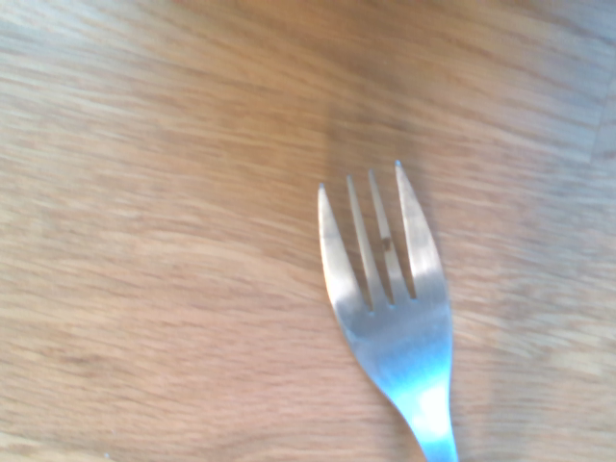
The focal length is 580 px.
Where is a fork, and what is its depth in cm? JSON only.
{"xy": [400, 341], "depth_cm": 15.4}
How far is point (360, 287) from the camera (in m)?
0.155
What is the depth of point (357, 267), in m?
0.155
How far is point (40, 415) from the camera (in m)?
0.156
